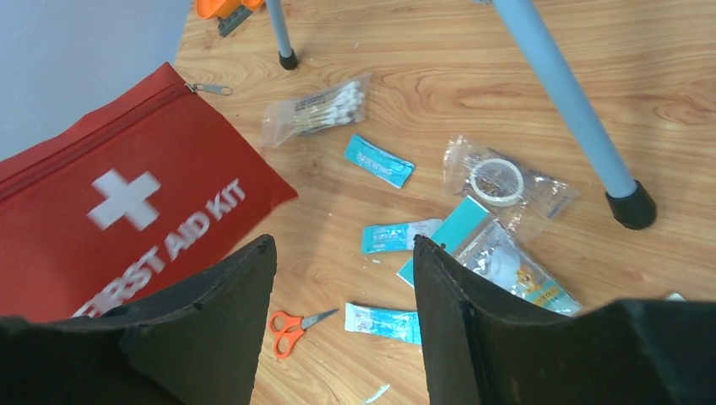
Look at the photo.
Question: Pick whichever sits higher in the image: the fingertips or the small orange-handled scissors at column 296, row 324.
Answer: the fingertips

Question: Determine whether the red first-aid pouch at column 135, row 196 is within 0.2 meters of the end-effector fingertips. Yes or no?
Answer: yes

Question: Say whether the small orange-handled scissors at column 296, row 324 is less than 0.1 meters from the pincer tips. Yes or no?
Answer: no

